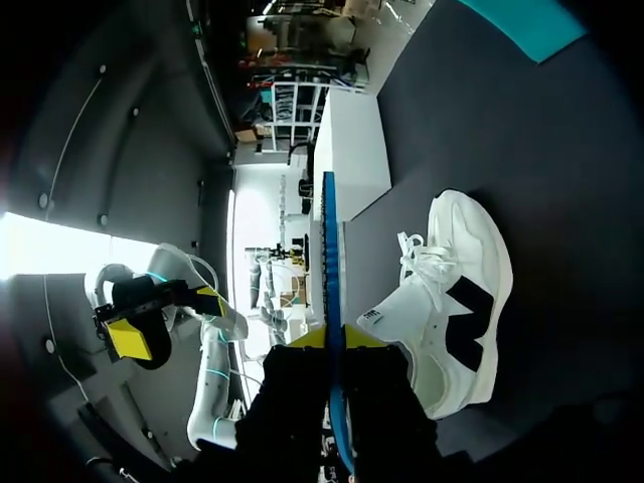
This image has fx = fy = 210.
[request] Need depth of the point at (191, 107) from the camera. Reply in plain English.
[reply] The distance from the camera to the point at (191, 107) is 253cm.
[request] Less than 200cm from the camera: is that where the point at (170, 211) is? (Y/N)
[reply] N
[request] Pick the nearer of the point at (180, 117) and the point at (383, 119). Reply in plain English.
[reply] Out of the point at (180, 117) and the point at (383, 119), closest to the camera is the point at (383, 119).
